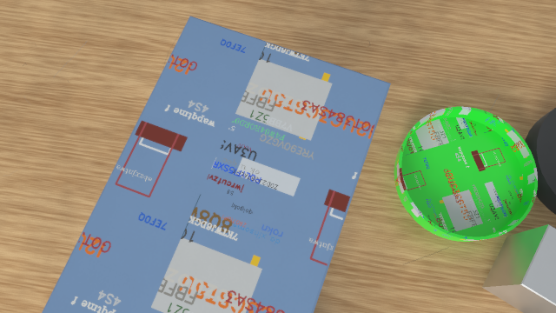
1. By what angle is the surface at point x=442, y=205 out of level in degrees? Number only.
0
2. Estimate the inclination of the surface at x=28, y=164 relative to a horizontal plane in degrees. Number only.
0
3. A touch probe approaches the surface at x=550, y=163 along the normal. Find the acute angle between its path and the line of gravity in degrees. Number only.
0
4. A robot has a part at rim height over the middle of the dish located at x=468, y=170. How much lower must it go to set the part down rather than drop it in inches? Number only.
0.7
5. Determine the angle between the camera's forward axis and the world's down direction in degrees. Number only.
17
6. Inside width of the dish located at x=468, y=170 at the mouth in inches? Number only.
4.4
